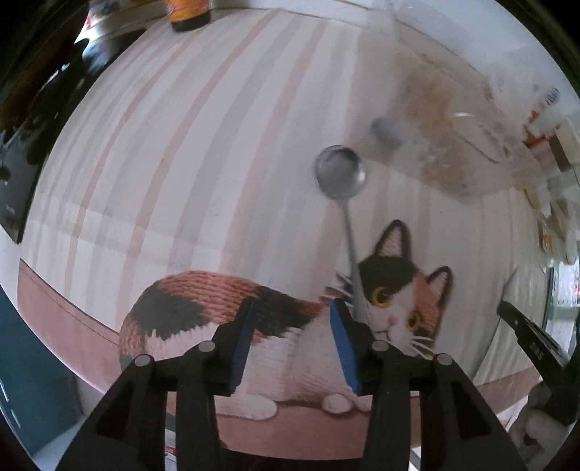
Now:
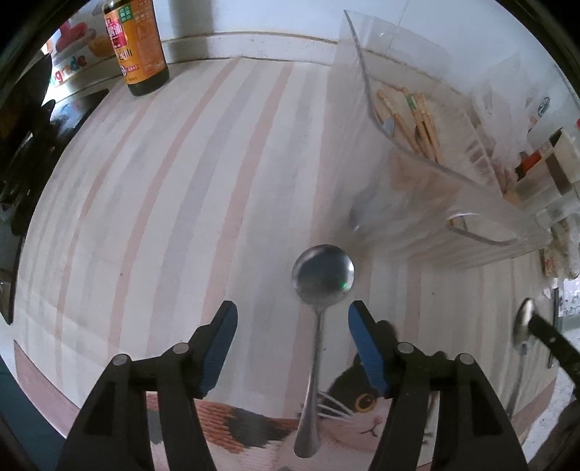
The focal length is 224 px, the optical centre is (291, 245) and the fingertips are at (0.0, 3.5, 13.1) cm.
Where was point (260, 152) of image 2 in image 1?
[300, 78]
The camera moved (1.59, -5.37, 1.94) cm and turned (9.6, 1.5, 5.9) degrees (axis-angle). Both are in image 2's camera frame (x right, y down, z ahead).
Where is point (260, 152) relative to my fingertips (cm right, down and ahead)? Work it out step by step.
Match in image 1: (300, 78)
Lens distortion: too large to triangulate
Estimated depth ≈ 20.8 cm
Right of the camera ≈ -3.2 cm
Down from the camera ≈ -9.3 cm
From the fingertips = (right, down, depth) - fingertips = (-3.2, -9.3, 20.8) - (0.0, 3.5, 13.1) = (-3.2, -12.8, 7.7) cm
Is that point where the fingertips would close? no
